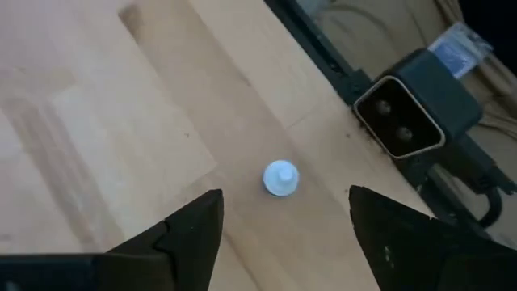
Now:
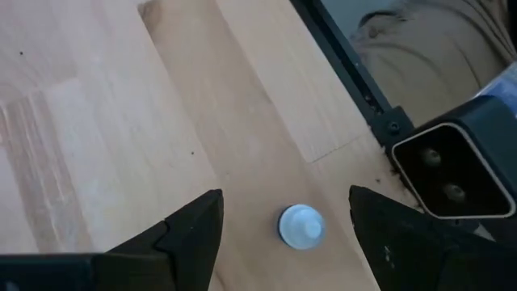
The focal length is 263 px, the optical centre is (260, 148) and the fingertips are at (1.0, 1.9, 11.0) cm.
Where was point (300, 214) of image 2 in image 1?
[277, 166]
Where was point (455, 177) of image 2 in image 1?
[403, 121]
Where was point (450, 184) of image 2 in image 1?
[401, 128]
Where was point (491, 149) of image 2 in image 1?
[423, 93]
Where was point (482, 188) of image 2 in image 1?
[421, 126]
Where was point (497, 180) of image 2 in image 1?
[430, 118]
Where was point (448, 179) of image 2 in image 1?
[399, 123]
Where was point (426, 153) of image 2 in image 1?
[379, 104]
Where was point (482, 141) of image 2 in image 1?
[415, 88]
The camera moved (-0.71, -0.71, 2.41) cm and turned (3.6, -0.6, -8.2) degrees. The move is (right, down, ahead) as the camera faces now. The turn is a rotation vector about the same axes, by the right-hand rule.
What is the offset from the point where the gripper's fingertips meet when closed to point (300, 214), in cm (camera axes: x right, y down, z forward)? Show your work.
Match in image 1: (277, 166)
Lens distortion: small
Without the rotation = (277, 166) rotated by (-3.6, 0.6, 8.2) degrees = (276, 185)
Disparity in y = 185 − 214 = -29 px
Pixels from centre = 185 − 148 = 37 px
Depth = (focal length × move down − pixels from centre × move ahead) ÷ disparity = (263 × (-0.71) − 37 × 2.41) ÷ (-29) = (-186.73 − 89.17) ÷ (-29) = -275.9 ÷ (-29) = 9.5 cm
Right of the camera = (x − centre x) × depth ÷ focal length = (300 − 260) × 9.5 ÷ 263 = 1.4 cm
Down from the camera = (y − centre y) × depth ÷ focal length = (214 − 148) × 9.5 ÷ 263 = 2.4 cm
From the fingertips = (right, down, depth) − fingertips = (1.4, 2.4, 9.5) − (1.0, 1.9, 11.0) = (0.4, 0.5, -1.5) cm
Between the fingers? yes
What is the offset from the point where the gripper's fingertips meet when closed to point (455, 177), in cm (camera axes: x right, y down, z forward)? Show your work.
Match in image 1: (403, 121)
Lens distortion: small
Without the rotation = (403, 121) rotated by (-3.6, 0.6, 8.2) degrees = (408, 158)
Disparity in x = 408 − 455 = -47 px
Pixels from centre = 408 − 260 = 148 px
Depth = (focal length × move right − pixels from centre × move ahead) ÷ disparity = (263 × (-0.71) − 148 × 2.41) ÷ (-47) = (-186.73 − 356.68) ÷ (-47) = -543.41 ÷ (-47) = 11.6 cm
Right of the camera = (x − centre x) × depth ÷ focal length = (455 − 260) × 11.6 ÷ 263 = 8.6 cm
Down from the camera = (y − centre y) × depth ÷ focal length = (177 − 148) × 11.6 ÷ 263 = 1.3 cm
From the fingertips = (right, down, depth) − fingertips = (8.6, 1.3, 11.6) − (1.0, 1.9, 11.0) = (7.6, -0.6, 0.6) cm
Between the fingers? no
